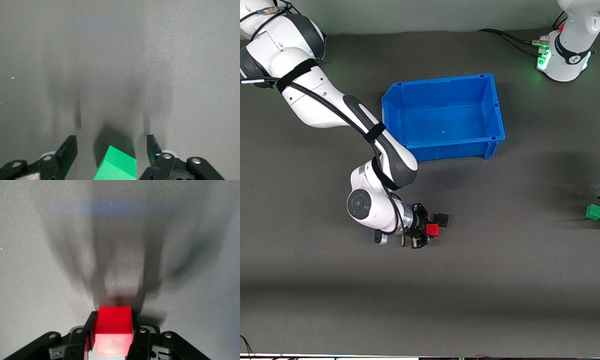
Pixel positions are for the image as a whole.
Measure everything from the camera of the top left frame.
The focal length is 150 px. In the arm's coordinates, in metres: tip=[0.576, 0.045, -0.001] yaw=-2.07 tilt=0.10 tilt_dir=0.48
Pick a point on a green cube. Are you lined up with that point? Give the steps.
Green cube: at (116, 164)
Going straight down, the gripper lands at: (112, 146)
Offset right in the image ≈ 0.009 m
Offset up in the image ≈ -0.003 m
Image right, in the arm's axes = (cos(yaw), sin(yaw)) = (cos(-2.07), sin(-2.07)) = (-0.479, -0.878)
Image up, in the arm's axes = (-sin(yaw), cos(yaw)) = (0.878, -0.479)
Move = offset right × image right + offset up × image up = 0.009 × (-0.479, -0.878) + (-0.003) × (0.878, -0.479) = (-0.007, -0.006) m
Target = tip + move = (0.576, 0.045) + (-0.007, -0.006) = (0.569, 0.039) m
Length of the move = √((-0.007)² + (-0.006)²) = 0.009 m
Lined up (within 0.02 m)? 0.009 < 0.02, so yes
